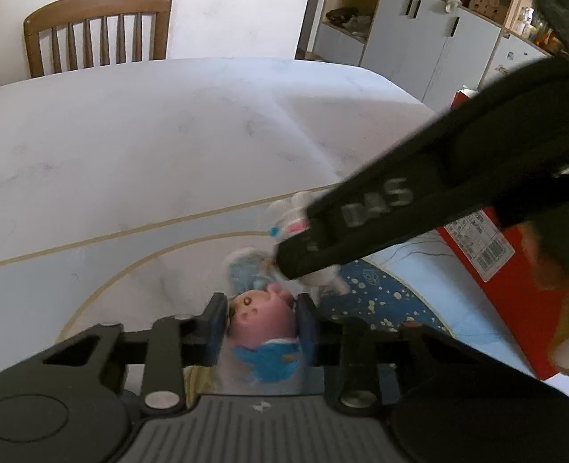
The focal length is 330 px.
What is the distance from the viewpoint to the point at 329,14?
2520 mm

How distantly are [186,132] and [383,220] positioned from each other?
255mm

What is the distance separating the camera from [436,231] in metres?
0.267

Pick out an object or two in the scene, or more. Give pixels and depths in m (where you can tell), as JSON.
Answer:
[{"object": "wooden chair", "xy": [104, 3], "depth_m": 0.688}, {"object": "pale printed mat", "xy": [18, 303], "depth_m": 0.143}, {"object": "black bar", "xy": [300, 256], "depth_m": 0.103}, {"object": "white marble table", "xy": [129, 146], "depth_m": 0.255}, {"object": "red box", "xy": [510, 280], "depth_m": 0.210}, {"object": "rabbit", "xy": [293, 211]}]

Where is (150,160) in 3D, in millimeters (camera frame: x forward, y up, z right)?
(248, 56, -106)

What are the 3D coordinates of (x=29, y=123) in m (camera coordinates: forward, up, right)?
(0.248, 0.105, -0.250)

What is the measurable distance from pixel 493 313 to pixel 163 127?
1.057 feet

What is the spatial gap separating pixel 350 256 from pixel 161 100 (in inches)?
12.03

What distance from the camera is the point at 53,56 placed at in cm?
69.2

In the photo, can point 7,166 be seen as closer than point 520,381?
No

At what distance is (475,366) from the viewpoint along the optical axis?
2.62 inches

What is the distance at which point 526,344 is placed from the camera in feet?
0.642

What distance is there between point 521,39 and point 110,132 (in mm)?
2040

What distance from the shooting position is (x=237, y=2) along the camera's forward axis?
0.934 meters

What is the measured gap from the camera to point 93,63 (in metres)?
0.814

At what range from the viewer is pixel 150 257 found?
7.44 inches

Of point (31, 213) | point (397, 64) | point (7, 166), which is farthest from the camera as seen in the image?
point (397, 64)

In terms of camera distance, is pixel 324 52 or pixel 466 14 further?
pixel 324 52
